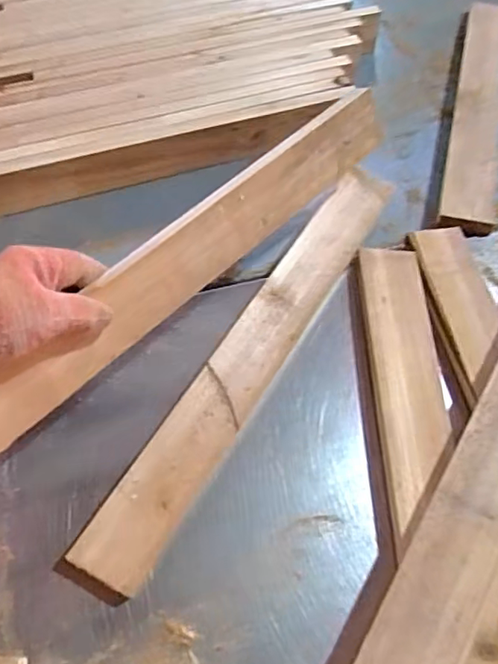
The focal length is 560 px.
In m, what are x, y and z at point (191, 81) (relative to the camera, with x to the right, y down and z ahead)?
(-0.070, -0.307, 0.685)

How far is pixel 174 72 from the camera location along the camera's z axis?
69.0 centimetres

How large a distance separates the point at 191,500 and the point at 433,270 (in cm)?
33.4

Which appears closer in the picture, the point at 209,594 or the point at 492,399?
the point at 209,594

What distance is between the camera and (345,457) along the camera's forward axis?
498 mm

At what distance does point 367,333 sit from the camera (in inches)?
21.31

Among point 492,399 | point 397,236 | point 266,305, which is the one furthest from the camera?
point 397,236

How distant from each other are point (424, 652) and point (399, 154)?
0.573m

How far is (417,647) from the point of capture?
15.02 inches

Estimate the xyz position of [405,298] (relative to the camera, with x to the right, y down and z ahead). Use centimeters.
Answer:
(15.4, -3.3, 55.5)

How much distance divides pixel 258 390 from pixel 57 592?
0.228 m

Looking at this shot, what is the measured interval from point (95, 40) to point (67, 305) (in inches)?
19.23

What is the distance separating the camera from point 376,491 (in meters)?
0.484

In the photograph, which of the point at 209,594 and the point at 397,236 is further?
the point at 397,236

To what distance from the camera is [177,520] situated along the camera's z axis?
0.454m

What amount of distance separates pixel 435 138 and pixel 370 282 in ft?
0.959

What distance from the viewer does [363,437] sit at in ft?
1.664

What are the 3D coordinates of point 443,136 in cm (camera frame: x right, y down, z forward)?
(25.3, -25.3, 73.2)

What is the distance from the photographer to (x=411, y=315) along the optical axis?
21.51 inches

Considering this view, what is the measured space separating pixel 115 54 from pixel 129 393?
1.478ft

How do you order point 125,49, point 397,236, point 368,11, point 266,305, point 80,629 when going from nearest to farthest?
point 80,629
point 266,305
point 397,236
point 125,49
point 368,11

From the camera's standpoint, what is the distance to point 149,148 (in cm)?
63.2

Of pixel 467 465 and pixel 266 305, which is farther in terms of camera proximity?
pixel 266 305
